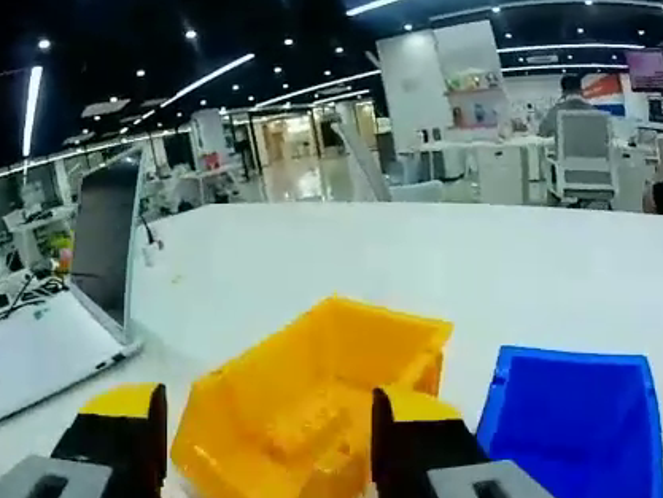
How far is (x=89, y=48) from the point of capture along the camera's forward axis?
245.4cm

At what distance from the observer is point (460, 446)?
7.3 cm

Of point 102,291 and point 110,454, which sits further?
point 102,291

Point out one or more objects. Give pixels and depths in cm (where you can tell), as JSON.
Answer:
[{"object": "yellow bin", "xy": [293, 444]}, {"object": "laptop", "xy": [78, 309], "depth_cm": 44.2}]

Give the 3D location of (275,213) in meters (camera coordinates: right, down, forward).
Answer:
(-0.174, -0.110, 1.040)

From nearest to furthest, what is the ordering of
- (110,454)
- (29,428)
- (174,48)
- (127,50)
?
(110,454) < (29,428) < (127,50) < (174,48)

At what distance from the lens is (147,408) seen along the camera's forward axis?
0.259 ft

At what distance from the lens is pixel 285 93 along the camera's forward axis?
4646mm

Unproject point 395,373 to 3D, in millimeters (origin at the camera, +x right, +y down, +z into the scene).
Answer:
(51, 94, 241)

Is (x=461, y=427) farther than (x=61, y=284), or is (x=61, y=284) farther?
(x=61, y=284)

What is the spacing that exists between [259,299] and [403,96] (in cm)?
452.3

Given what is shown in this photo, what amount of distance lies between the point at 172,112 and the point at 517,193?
4905 mm

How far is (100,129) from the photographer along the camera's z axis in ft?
13.843

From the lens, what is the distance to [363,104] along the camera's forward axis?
4680mm

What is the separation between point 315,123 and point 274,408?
15.670 ft

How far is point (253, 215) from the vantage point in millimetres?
1073

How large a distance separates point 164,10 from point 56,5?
111.9 centimetres

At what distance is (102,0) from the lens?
180.4 cm
